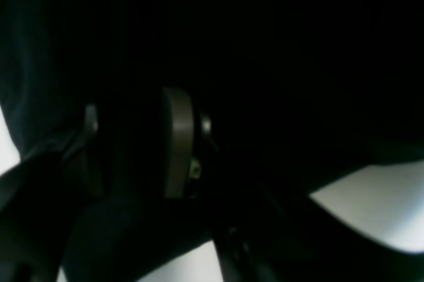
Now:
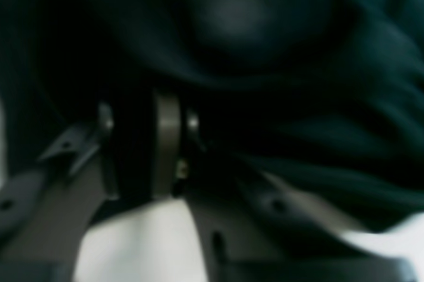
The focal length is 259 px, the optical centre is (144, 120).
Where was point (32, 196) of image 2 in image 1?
on the gripper
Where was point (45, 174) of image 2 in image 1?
on the gripper
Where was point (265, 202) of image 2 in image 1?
on the gripper
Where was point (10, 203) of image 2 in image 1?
on the gripper
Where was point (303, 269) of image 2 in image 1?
on the gripper
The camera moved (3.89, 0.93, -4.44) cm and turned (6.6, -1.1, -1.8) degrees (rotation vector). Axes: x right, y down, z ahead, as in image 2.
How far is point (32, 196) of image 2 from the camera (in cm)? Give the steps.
In image 1: it moves with the camera, so can't triangulate
Depth ≈ 6.1 cm
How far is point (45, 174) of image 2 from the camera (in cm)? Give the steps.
In image 1: it moves with the camera, so can't triangulate
Depth ≈ 6.9 cm
